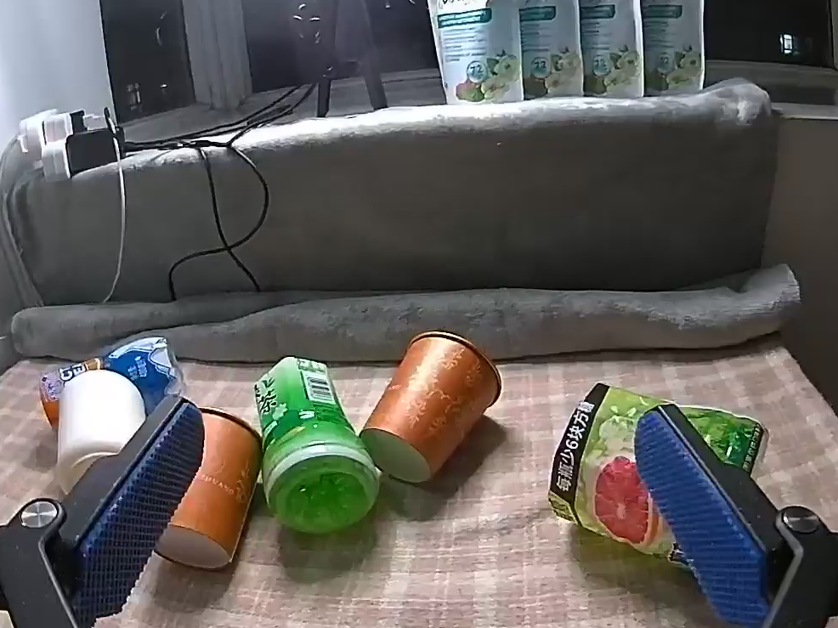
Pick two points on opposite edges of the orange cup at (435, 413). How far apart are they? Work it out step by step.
Real size ≈ 5.9 cm
Endpoints: (392, 378), (464, 437)
Size in pixels = √((464 − 392)² + (437 − 378)²) = 93 px
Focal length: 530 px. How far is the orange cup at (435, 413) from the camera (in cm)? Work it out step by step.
Depth = focal length × real size ÷ size in pixels = 530 × 5.9 ÷ 93 = 33.6 cm
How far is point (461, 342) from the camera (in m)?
0.340
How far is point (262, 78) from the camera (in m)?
1.209
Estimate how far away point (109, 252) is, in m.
0.502
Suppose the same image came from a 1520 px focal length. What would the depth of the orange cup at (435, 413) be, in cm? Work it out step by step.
Depth = focal length × real size ÷ size in pixels = 1520 × 5.9 ÷ 93 = 96.4 cm
